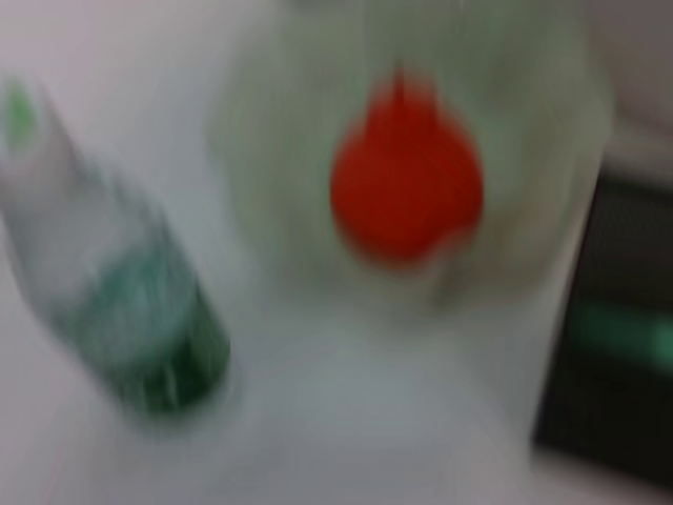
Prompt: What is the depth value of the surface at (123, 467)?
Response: 13.0 inches

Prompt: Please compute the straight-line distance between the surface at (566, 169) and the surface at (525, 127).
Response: 1.9 inches

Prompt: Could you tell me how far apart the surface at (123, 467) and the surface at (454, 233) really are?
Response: 8.4 inches

